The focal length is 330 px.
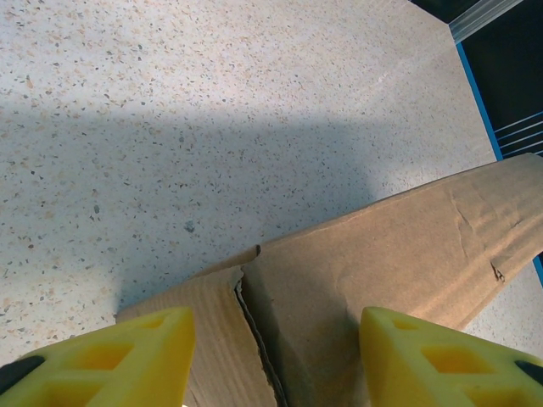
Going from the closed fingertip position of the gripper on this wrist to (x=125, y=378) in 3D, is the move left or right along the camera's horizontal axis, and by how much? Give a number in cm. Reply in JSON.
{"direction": "left", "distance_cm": 2.7}

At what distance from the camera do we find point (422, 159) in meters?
0.475

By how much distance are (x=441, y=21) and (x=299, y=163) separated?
23.91 inches

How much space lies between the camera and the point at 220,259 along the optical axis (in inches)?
9.96

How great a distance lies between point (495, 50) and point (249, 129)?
69.2 cm

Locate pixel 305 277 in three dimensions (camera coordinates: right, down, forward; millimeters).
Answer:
(10, 22, 97)

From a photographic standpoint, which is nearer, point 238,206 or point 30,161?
point 30,161

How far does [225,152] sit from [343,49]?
264 millimetres

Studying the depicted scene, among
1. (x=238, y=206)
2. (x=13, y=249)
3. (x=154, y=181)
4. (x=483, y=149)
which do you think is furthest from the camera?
(x=483, y=149)

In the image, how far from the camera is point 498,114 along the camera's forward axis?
70.0 centimetres

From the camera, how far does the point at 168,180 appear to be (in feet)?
0.813

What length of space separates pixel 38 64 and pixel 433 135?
1.676ft

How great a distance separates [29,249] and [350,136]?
330 mm

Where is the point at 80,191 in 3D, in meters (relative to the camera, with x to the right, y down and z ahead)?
(-0.124, -0.008, 0.212)

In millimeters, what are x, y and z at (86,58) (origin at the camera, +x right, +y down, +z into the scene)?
(-135, -106, 239)

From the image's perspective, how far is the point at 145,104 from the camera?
0.255m

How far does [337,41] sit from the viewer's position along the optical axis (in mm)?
440

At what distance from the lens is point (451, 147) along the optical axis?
54.5 centimetres

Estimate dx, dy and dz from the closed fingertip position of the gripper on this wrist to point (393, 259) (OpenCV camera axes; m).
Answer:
(0.043, -0.014, 0.027)

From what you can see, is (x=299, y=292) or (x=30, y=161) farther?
(x=30, y=161)

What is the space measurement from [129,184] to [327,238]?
0.560ft

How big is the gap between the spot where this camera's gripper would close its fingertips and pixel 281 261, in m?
0.018

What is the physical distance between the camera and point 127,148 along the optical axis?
0.778 feet

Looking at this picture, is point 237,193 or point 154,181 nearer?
point 154,181

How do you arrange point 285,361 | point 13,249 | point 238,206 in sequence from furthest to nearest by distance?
point 238,206
point 13,249
point 285,361

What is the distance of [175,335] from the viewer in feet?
0.257

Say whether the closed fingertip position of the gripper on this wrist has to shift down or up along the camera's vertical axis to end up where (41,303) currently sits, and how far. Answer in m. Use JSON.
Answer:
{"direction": "down", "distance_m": 0.022}
